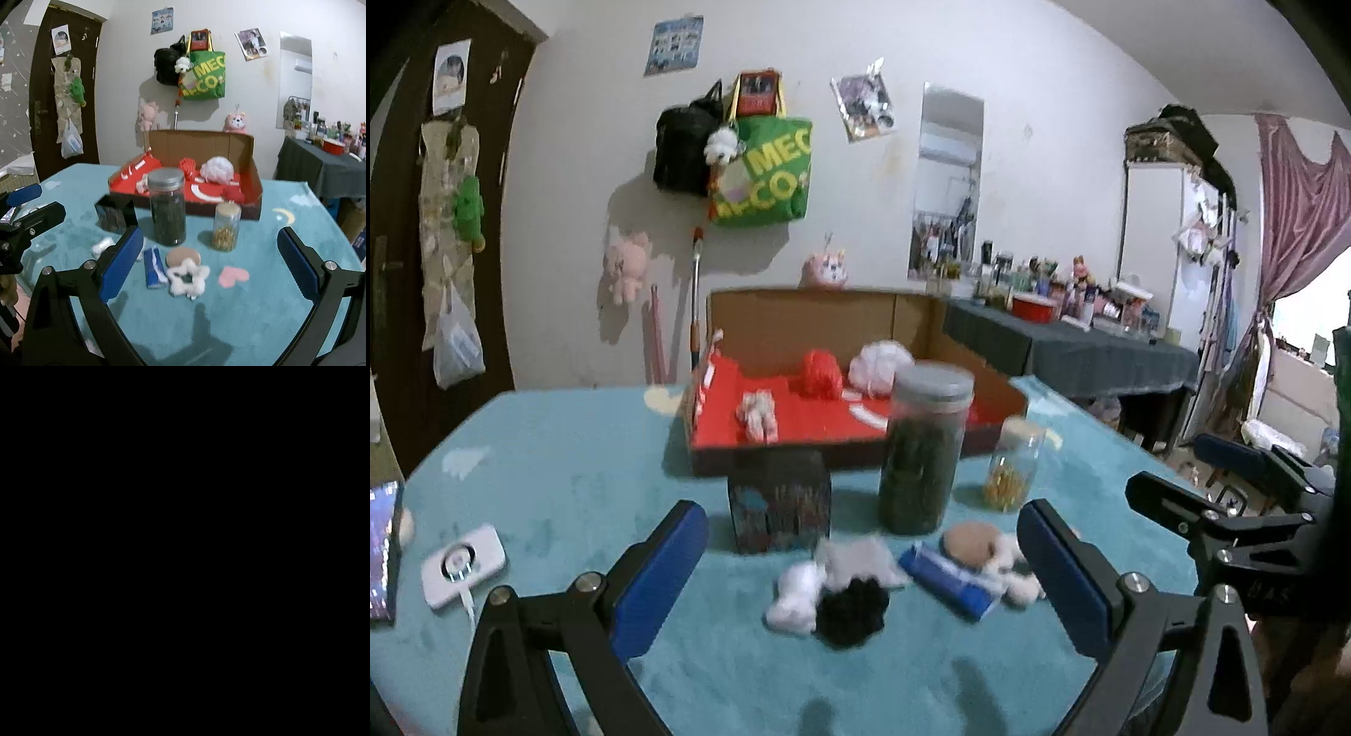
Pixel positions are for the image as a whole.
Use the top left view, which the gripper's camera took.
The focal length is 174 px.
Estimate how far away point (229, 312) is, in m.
0.173
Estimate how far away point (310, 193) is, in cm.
46.3
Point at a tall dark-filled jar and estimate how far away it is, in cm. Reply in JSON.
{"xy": [167, 207], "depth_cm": 24.8}
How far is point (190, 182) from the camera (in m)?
0.504
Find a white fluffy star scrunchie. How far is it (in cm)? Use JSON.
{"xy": [186, 277], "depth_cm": 21.7}
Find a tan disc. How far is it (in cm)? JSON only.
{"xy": [183, 254], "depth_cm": 25.6}
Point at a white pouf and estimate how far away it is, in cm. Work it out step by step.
Location: (216, 169)
Opposite edges: (200, 167), (234, 172)
Size in the image = sqrt((234 - 200)^2 + (172 - 167)^2) = 34 px
True size ≈ 10.1 cm
Depth = focal length * true size / size in the image = 174 * 10.1 / 34 = 51.7 cm
